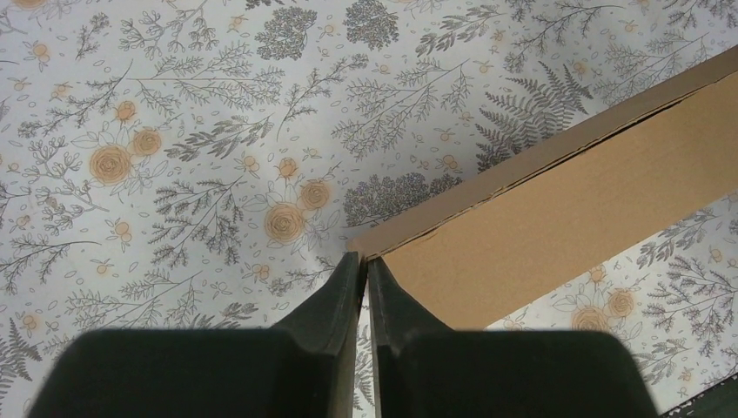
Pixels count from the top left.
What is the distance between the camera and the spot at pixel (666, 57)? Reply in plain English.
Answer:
Relative to the camera, the spot at pixel (666, 57) sits at a depth of 16.4 inches.
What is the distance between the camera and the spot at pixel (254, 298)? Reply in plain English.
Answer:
Relative to the camera, the spot at pixel (254, 298) sits at a depth of 14.3 inches.
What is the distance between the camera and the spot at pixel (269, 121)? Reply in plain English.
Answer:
Relative to the camera, the spot at pixel (269, 121) sits at a depth of 15.0 inches.
